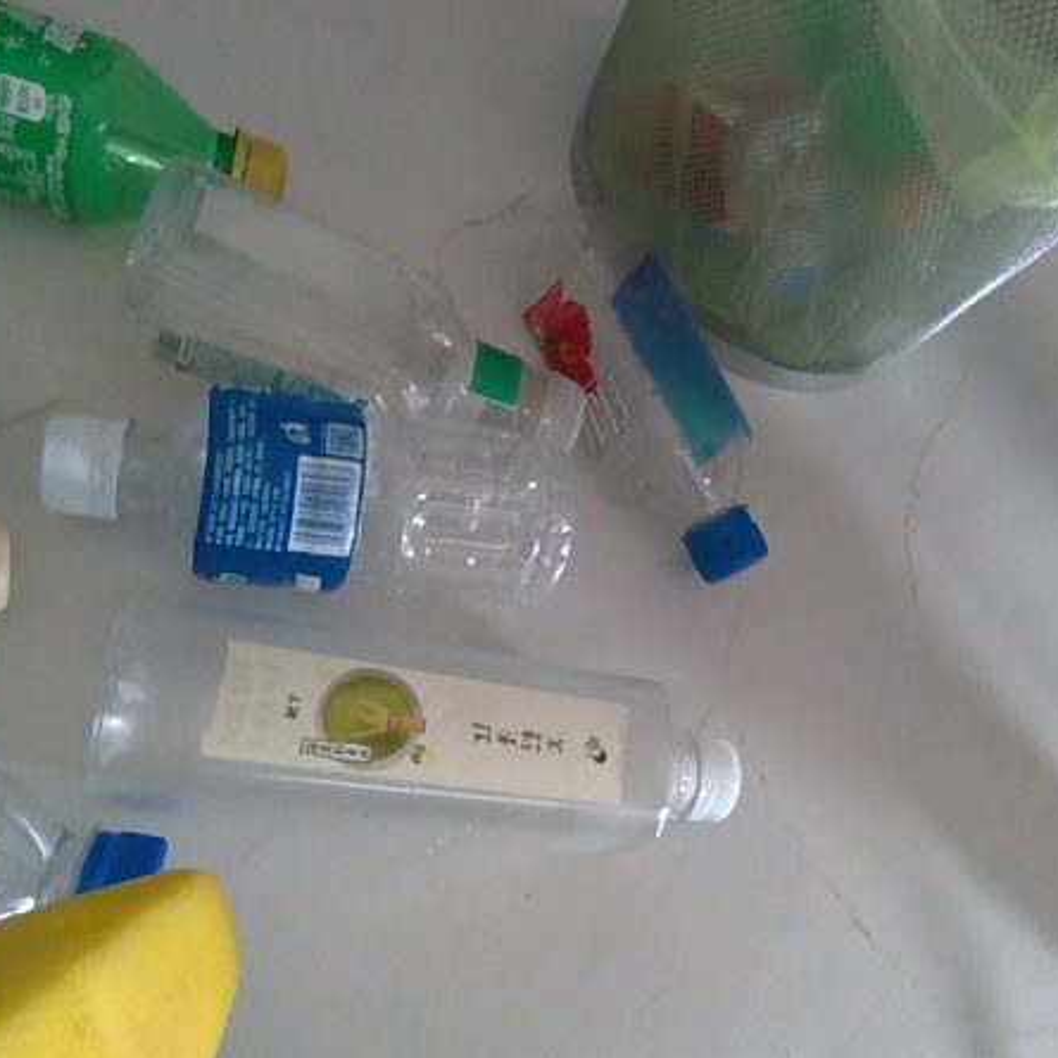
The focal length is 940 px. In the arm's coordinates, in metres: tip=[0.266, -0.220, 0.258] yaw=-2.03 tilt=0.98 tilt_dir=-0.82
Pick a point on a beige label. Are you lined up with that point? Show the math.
Beige label: at (324, 714)
Where the gripper would land, going straight down: (309, 983)
Gap right in the picture: about -0.014 m
Gap up in the picture: about 0.068 m
Picture right, in the arm's axes = (cos(yaw), sin(yaw)) = (cos(-2.03), sin(-2.03)) = (-0.443, -0.896)
Picture up, in the arm's axes = (-sin(yaw), cos(yaw)) = (0.896, -0.443)
Move = gap right * picture right + gap up * picture up = -0.014 * (-0.443, -0.896) + 0.068 * (0.896, -0.443) = (0.067, -0.018) m
New position = tip + move = (0.266, -0.220) + (0.067, -0.018) = (0.333, -0.238) m
Length of the move = sqrt(0.067^2 + (-0.018)^2) = 0.069 m
Lined up (within 0.02 m)? 0.069 >= 0.02, so no
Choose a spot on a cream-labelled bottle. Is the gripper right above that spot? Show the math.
Cream-labelled bottle: at (234, 707)
Where the gripper would land, going straight down: (309, 983)
Gap right in the picture: about -0.038 m
Gap up in the picture: about 0.067 m
Picture right, in the arm's axes = (cos(yaw), sin(yaw)) = (cos(-2.03), sin(-2.03)) = (-0.443, -0.896)
Picture up, in the arm's axes = (-sin(yaw), cos(yaw)) = (0.896, -0.443)
Move = gap right * picture right + gap up * picture up = -0.038 * (-0.443, -0.896) + 0.067 * (0.896, -0.443) = (0.077, 0.004) m
New position = tip + move = (0.266, -0.220) + (0.077, 0.004) = (0.343, -0.216) m
Length of the move = sqrt(0.077^2 + 0.004^2) = 0.077 m
Lined up (within 0.02 m)? 0.077 >= 0.02, so no
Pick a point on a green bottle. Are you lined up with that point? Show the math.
Green bottle: at (43, 108)
Where the gripper would land, going straight down: (309, 983)
Gap right in the picture: about -0.127 m
Gap up in the picture: about 0.250 m
Picture right, in the arm's axes = (cos(yaw), sin(yaw)) = (cos(-2.03), sin(-2.03)) = (-0.443, -0.896)
Picture up, in the arm's axes = (-sin(yaw), cos(yaw)) = (0.896, -0.443)
Move = gap right * picture right + gap up * picture up = -0.127 * (-0.443, -0.896) + 0.250 * (0.896, -0.443) = (0.280, 0.003) m
New position = tip + move = (0.266, -0.220) + (0.280, 0.003) = (0.546, -0.217) m
Length of the move = sqrt(0.280^2 + 0.003^2) = 0.280 m
Lined up (within 0.02 m)? 0.280 >= 0.02, so no
